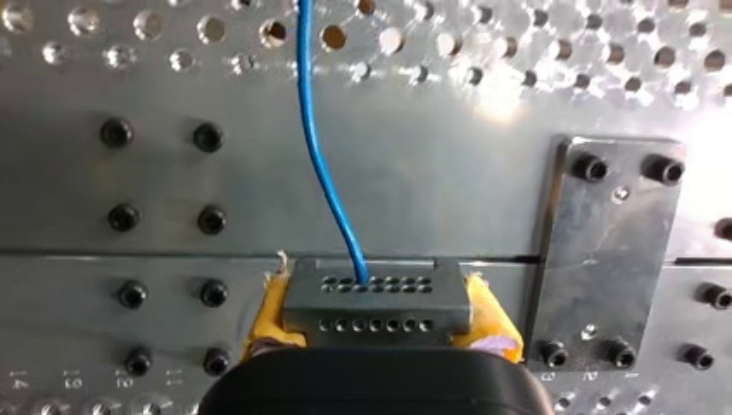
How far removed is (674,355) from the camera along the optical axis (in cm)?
23.5

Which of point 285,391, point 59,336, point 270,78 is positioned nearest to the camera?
point 285,391

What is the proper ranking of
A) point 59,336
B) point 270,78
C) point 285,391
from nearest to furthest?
1. point 285,391
2. point 270,78
3. point 59,336

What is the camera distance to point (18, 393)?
0.685 ft

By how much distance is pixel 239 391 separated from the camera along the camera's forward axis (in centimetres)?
7.8

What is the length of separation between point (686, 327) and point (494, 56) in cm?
15.0

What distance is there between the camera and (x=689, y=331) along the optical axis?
232 millimetres

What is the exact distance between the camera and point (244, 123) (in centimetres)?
18.3

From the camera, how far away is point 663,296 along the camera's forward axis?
0.224 meters

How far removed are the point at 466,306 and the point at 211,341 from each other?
0.133m

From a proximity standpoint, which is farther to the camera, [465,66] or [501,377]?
[465,66]

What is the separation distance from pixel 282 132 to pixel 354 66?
0.112ft

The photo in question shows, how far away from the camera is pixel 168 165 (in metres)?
0.185

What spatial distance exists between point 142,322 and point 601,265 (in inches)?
7.25

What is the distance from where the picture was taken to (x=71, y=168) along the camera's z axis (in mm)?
182

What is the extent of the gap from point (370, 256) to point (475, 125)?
6.4 centimetres

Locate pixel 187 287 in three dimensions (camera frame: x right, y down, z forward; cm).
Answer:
(-7.0, 2.5, 20.1)

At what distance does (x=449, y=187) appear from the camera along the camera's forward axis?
19.8 cm

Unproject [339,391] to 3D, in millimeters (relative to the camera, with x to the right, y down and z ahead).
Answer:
(-4, 25, 76)

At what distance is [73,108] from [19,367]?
10.7cm

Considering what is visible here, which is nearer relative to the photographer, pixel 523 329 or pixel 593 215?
pixel 593 215

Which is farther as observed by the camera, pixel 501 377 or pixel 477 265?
pixel 477 265

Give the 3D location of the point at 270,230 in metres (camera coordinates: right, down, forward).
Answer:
(-0.037, 0.003, 0.197)
